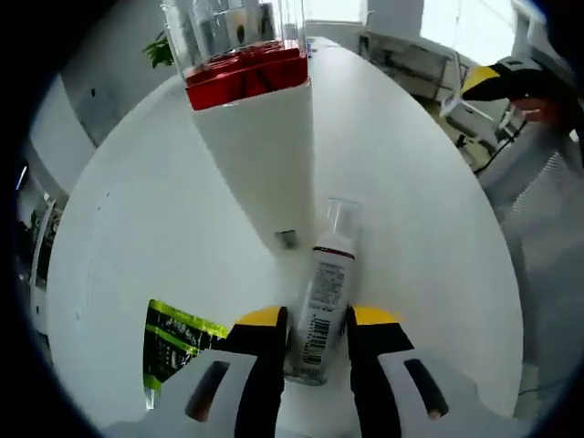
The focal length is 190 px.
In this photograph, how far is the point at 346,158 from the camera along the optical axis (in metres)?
0.196

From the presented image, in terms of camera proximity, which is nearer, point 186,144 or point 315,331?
point 315,331

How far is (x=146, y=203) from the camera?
18.1cm

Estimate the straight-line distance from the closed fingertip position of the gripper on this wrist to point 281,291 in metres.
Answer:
0.021

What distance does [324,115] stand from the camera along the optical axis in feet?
0.796

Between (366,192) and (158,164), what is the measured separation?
29.7 centimetres

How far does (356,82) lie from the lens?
31.8cm

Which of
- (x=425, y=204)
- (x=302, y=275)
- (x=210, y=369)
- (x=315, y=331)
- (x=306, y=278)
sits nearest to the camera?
(x=210, y=369)

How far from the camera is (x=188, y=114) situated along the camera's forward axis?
0.962 ft

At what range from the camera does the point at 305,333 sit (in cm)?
9.1

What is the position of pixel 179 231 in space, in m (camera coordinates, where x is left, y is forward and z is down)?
(0.131, 0.159, 0.006)

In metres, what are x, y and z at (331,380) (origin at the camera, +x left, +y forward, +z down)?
(-0.014, 0.100, 0.107)

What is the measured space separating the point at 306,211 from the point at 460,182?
0.668 feet

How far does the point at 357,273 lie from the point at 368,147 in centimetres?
14.7

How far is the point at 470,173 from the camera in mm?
188

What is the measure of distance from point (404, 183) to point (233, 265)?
17.8 centimetres

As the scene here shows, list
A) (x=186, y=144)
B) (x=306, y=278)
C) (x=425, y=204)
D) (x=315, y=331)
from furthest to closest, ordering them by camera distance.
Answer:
(x=186, y=144) > (x=425, y=204) > (x=306, y=278) > (x=315, y=331)

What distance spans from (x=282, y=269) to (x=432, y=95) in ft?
8.372

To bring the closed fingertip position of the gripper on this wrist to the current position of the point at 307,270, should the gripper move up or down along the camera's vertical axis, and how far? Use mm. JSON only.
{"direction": "up", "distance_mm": 23}

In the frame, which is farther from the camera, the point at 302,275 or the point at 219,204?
the point at 219,204

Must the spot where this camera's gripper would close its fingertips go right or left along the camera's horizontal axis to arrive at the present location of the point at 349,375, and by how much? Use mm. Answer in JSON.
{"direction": "right", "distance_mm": 28}

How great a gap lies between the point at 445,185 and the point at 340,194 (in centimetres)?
12.6

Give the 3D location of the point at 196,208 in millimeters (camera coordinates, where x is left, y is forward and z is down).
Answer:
(117, 172, -17)

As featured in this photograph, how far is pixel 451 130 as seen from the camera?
1326mm

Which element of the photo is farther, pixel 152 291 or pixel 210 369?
pixel 152 291

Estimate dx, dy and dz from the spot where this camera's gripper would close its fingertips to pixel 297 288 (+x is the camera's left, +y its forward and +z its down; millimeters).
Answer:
(7, 9, -5)

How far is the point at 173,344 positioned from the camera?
0.105 metres
